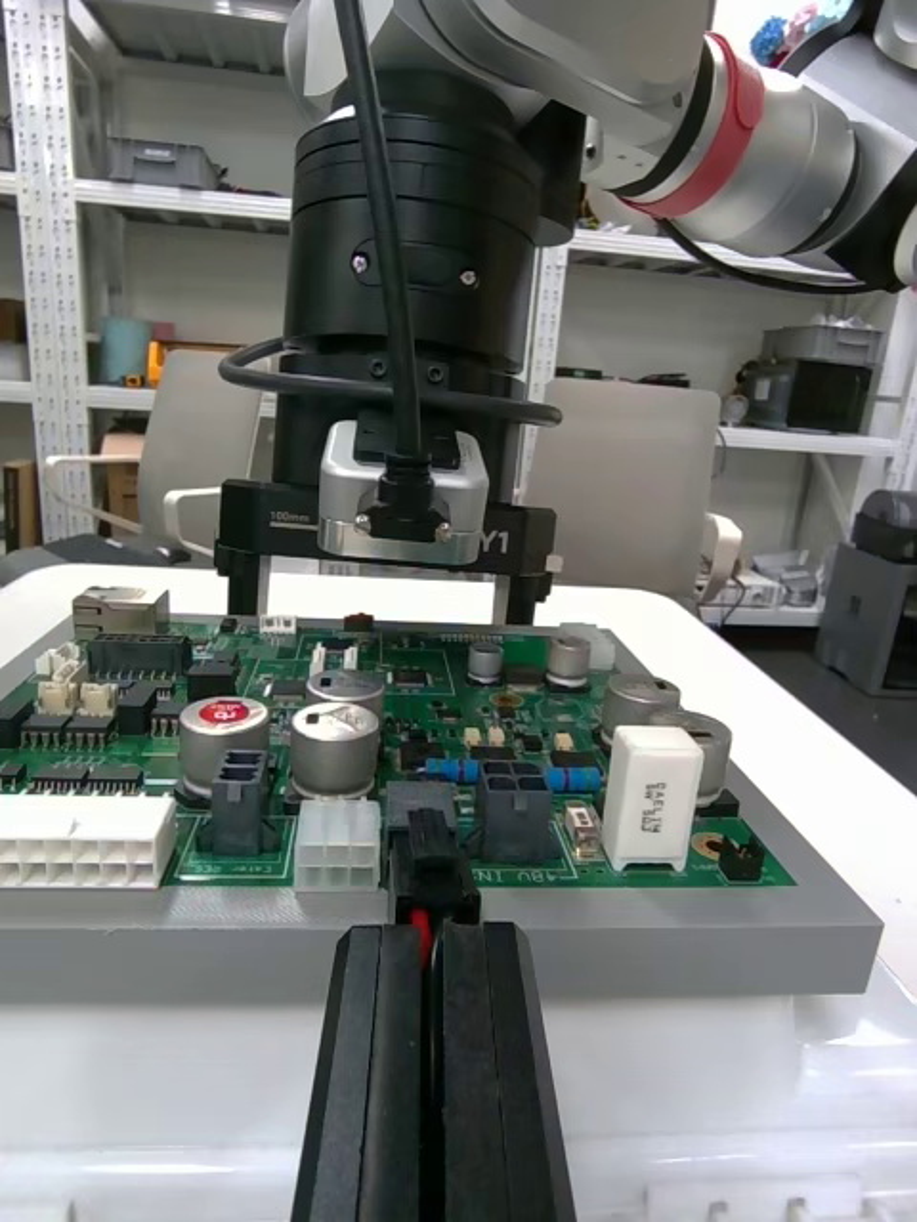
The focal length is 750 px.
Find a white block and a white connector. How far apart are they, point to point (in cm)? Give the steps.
White block: at (650, 799), depth: about 13.7 cm
White connector: at (115, 842), depth: about 12.7 cm
Gap in the image plane: about 9.4 cm
Depth gap = 13.7 - 12.7 = 1.0 cm
Total distance = sqrt(gap in the image plane^2 + depth gap^2) = sqrt(9.4^2 + 1.0^2) = 9.5 cm
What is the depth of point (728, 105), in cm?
27.7
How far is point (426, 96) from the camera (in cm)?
22.7
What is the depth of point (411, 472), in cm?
17.1
